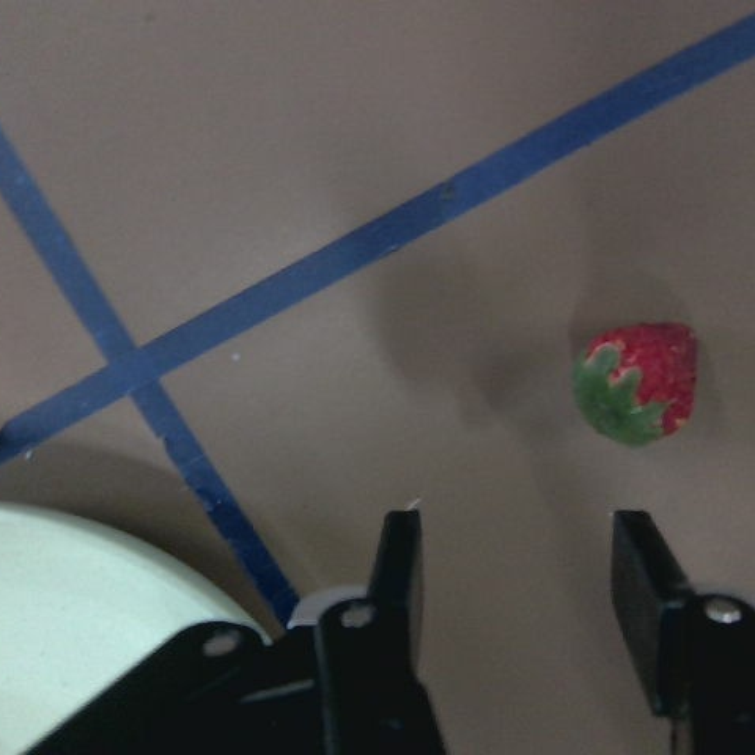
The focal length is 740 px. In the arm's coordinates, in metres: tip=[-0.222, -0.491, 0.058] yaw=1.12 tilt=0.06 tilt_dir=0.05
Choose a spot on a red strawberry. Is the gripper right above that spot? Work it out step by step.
Red strawberry: pixel (634, 376)
Spot straight below the gripper: (504, 457)
Gap right in the picture ≈ 0.031 m
Gap up in the picture ≈ 0.030 m
Picture right, in the arm's axes = (cos(yaw), sin(yaw)) = (cos(1.12), sin(1.12)) = (0.436, 0.900)
Picture up, in the arm's axes = (-sin(yaw), cos(yaw)) = (-0.900, 0.436)
Move = gap right · picture right + gap up · picture up = 0.031 · (0.436, 0.900) + 0.030 · (-0.900, 0.436) = (-0.013, 0.041) m
Target = tip + move = (-0.222, -0.491) + (-0.013, 0.041) = (-0.235, -0.450) m
Length of the move = √((-0.013)² + 0.041²) = 0.043 m
Lined up (within 0.02 m)? 0.043 ≥ 0.02, so no
